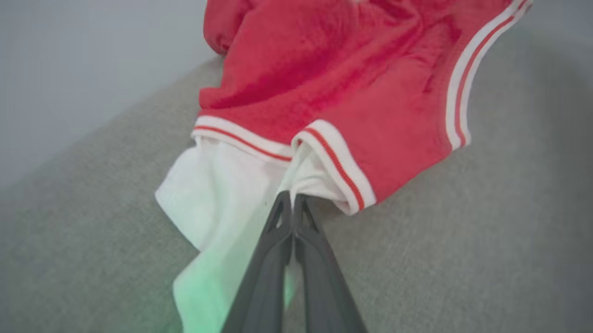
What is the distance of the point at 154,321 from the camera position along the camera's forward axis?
11.5 cm

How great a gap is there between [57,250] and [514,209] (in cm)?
31.3

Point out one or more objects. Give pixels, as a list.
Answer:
- garment (352, 83)
- pale wall (69, 56)

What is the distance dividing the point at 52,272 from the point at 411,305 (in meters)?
0.214

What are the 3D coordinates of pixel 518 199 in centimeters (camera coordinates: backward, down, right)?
(-16.3, 3.0, 16.5)

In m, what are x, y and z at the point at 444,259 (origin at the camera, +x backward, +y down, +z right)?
(-0.139, 0.062, 0.091)

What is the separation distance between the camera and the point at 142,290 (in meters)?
0.124

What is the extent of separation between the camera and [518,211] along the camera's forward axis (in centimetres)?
16.0

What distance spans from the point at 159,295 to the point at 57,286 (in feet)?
0.212

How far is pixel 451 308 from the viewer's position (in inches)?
4.99

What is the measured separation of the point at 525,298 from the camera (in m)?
0.132

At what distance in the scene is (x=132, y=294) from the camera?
123 millimetres

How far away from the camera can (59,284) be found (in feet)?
0.411

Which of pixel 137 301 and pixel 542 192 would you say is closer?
pixel 137 301

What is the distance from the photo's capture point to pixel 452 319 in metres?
0.124

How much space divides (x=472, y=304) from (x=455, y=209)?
0.057 meters

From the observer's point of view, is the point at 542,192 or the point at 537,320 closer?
the point at 537,320
